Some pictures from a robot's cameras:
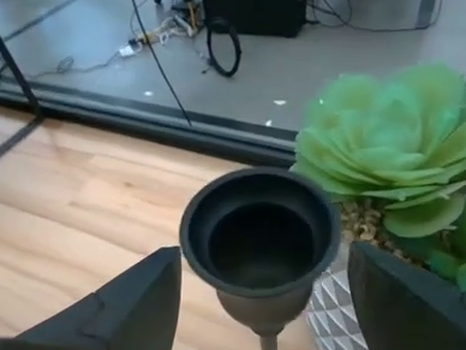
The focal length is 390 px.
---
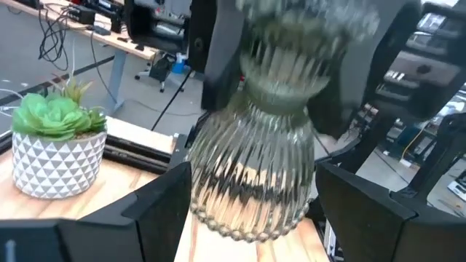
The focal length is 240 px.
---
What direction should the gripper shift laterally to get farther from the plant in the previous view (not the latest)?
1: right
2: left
2
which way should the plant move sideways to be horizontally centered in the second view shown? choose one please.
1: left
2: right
2
